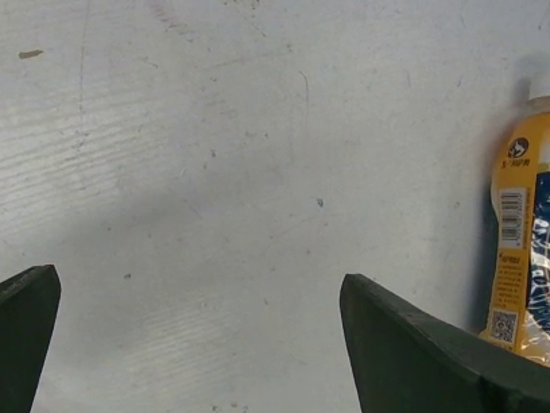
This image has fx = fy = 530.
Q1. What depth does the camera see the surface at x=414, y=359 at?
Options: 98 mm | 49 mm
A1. 98 mm

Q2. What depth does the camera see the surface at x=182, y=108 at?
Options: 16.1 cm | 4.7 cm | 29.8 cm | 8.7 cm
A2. 29.8 cm

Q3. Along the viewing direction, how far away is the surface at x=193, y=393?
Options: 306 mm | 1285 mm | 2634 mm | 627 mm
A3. 306 mm

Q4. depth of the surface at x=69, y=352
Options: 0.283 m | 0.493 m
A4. 0.283 m

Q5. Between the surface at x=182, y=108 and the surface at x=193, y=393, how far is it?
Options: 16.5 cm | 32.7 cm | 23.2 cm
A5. 16.5 cm

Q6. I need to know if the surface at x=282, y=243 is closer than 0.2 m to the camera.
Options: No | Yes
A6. No

